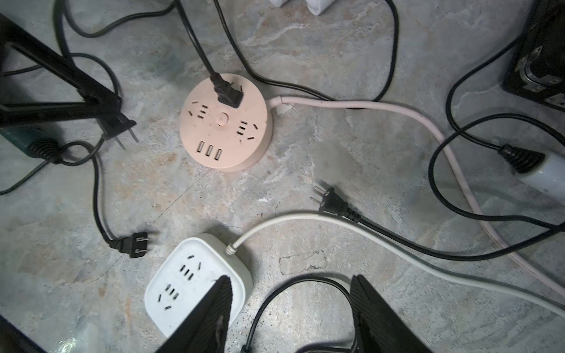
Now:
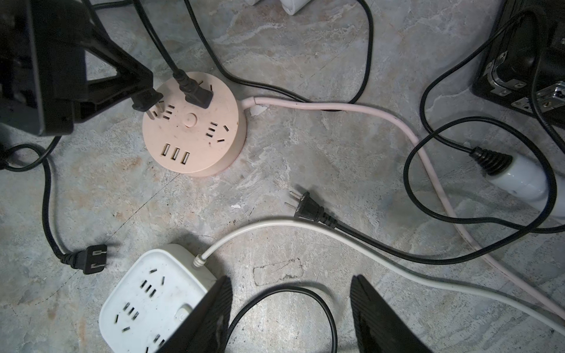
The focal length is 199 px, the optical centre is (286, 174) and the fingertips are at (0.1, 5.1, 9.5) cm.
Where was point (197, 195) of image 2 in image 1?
[227, 189]
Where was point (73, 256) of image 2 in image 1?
[120, 242]
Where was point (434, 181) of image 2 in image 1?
[460, 178]
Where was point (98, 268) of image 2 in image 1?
[141, 253]
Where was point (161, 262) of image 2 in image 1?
[197, 249]
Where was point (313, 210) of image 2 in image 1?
[338, 205]
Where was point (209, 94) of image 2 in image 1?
[240, 94]
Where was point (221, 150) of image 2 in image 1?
[251, 147]
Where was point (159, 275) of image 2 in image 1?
[196, 261]
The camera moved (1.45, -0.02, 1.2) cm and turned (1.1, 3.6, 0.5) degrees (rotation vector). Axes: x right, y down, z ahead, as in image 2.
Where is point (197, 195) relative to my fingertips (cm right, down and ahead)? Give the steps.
Same point in image 1: (227, 189)
Lens distortion: small
Corrected for the turn = (227, 189) rotated by (-1.1, -3.6, -0.5) degrees = (213, 194)
Disparity in x = 213 − 197 = 16 px
Pixels from centre = 213 − 286 = -73 px
Depth = (focal length × move right − pixels from centre × move ahead) / disparity = (199 × 1.45 − (-73) × 1.2) / 16 = (288.55 − (-87.6)) / 16 = 376.15 / 16 = 23.5 cm
Right of the camera ≈ -10.7 cm
Down from the camera ≈ 2.3 cm
From the fingertips = (right, down, depth) − fingertips = (-10.7, 2.3, 23.5) − (0.1, 5.1, 9.5) = (-10.8, -2.8, 14.0) cm
Between the fingers? no
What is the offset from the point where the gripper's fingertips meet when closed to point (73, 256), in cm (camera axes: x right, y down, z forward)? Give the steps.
Same point in image 1: (120, 242)
Lens distortion: small
Corrected for the turn = (120, 242) rotated by (-1.1, -3.6, -0.5) degrees = (97, 252)
Disparity in x = 97 − 73 = 24 px
Pixels from centre = 97 − 286 = -189 px
Depth = (focal length × move right − pixels from centre × move ahead) / disparity = (199 × 1.45 − (-189) × 1.2) / 24 = (288.55 − (-226.8)) / 24 = 515.35 / 24 = 21.5 cm
Right of the camera ≈ -23.2 cm
Down from the camera ≈ 8.3 cm
From the fingertips = (right, down, depth) − fingertips = (-23.2, 8.3, 21.5) − (0.1, 5.1, 9.5) = (-23.3, 3.2, 12.0) cm
Between the fingers? no
